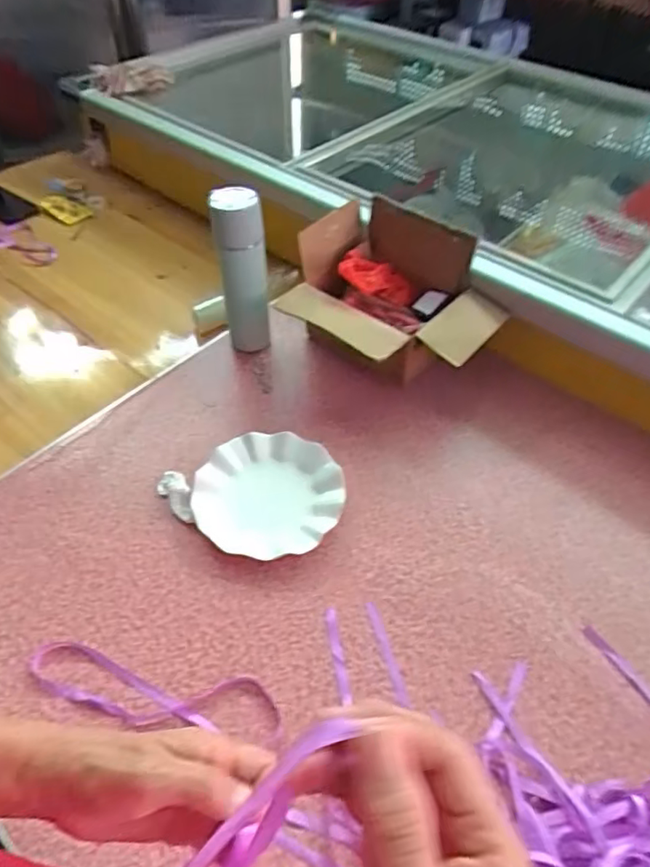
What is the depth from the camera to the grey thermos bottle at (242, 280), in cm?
84.8
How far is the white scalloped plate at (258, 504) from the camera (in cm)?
72.0
